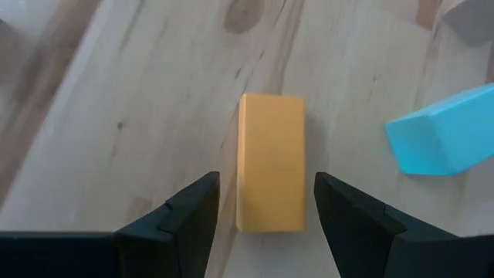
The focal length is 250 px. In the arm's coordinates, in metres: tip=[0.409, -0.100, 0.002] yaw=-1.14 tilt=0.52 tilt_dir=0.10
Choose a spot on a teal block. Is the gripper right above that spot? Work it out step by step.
Teal block: pixel (444, 139)
Where the gripper would land: (271, 184)
Gap right in the picture: about 0.076 m
Gap up in the picture: about 0.020 m
Picture right, in the arm's axes = (cos(yaw), sin(yaw)) = (cos(-1.14), sin(-1.14)) = (0.418, -0.909)
Picture up, in the arm's axes = (-sin(yaw), cos(yaw)) = (0.909, 0.418)
Move = gap right * picture right + gap up * picture up = 0.076 * (0.418, -0.909) + 0.020 * (0.909, 0.418) = (0.050, -0.061) m
Goal = tip + move = (0.409, -0.100) + (0.050, -0.061) = (0.459, -0.161) m
Distance to move = sqrt(0.050^2 + (-0.061)^2) = 0.079 m
Lined up (within 0.02 m)? 0.079 >= 0.02, so no
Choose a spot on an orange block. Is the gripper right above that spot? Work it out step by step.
Orange block: pixel (270, 163)
Where the gripper would land: (271, 184)
Gap right in the picture: about -0.001 m
Gap up in the picture: about 0.010 m
Picture right, in the arm's axes = (cos(yaw), sin(yaw)) = (cos(-1.14), sin(-1.14)) = (0.418, -0.909)
Picture up, in the arm's axes = (-sin(yaw), cos(yaw)) = (0.909, 0.418)
Move = gap right * picture right + gap up * picture up = -0.001 * (0.418, -0.909) + 0.010 * (0.909, 0.418) = (0.009, 0.005) m
Goal = tip + move = (0.409, -0.100) + (0.009, 0.005) = (0.418, -0.095) m
Distance to move = sqrt(0.009^2 + 0.005^2) = 0.010 m
Lined up (within 0.02 m)? 0.010 < 0.02, so yes
